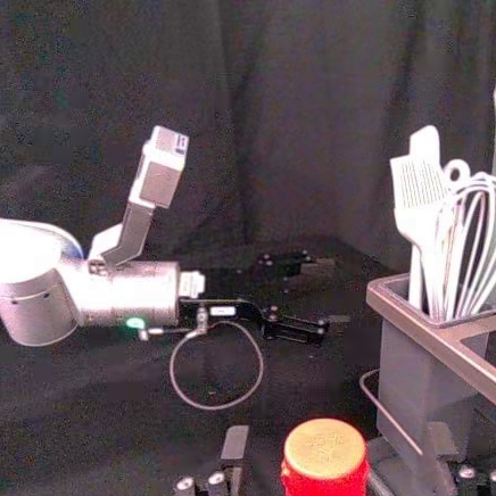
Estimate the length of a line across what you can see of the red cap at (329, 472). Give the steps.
Actual size ≈ 3.1 cm
Edges: (280, 472), (369, 472)
Apparent size = 369 - 280 = 89 px
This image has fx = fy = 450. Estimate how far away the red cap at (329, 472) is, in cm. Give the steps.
Distance from the camera = focal length × actual size / apparent size = 450 × 3.1 / 89 = 15.7 cm
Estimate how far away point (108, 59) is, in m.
0.665
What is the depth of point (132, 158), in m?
0.731
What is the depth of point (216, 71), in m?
0.715
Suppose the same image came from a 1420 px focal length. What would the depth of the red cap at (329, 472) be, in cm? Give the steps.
Distance from the camera = focal length × actual size / apparent size = 1420 × 3.1 / 89 = 49.5 cm
